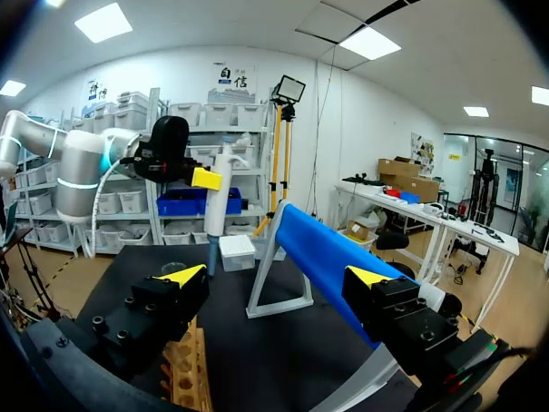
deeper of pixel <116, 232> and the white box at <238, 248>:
Pixel <116, 232>
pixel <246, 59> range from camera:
1.94 metres
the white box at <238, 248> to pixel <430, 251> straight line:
1.60 metres
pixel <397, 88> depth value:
2.55 metres
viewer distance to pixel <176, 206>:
1.65 metres
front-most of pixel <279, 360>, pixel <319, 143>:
Pixel <279, 360>
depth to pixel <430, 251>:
1.20 metres
